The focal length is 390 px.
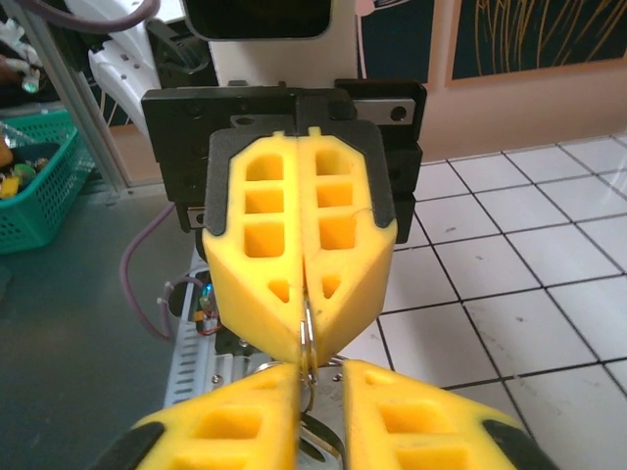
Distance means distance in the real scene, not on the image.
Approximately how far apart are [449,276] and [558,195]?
0.823ft

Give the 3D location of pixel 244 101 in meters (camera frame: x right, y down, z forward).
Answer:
(-0.023, -0.046, 0.128)

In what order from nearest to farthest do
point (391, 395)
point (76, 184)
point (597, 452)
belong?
1. point (391, 395)
2. point (597, 452)
3. point (76, 184)

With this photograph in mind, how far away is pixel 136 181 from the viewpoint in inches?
28.21

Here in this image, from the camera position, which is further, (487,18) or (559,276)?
(487,18)

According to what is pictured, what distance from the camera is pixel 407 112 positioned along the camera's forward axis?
0.147m

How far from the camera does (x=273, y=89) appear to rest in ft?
0.436

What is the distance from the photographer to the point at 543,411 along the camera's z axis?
13.62 inches

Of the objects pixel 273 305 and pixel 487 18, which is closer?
pixel 273 305

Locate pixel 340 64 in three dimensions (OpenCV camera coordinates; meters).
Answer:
(0.010, -0.062, 0.136)

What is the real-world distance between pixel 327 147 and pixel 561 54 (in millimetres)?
752

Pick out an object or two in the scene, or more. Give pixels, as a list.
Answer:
- keyring (309, 326)

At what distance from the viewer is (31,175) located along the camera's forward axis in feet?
1.885

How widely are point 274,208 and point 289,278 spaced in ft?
0.081

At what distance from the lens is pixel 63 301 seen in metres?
0.512

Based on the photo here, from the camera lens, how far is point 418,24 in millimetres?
610

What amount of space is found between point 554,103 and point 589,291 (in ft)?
1.429

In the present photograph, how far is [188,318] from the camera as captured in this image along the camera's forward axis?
469 millimetres
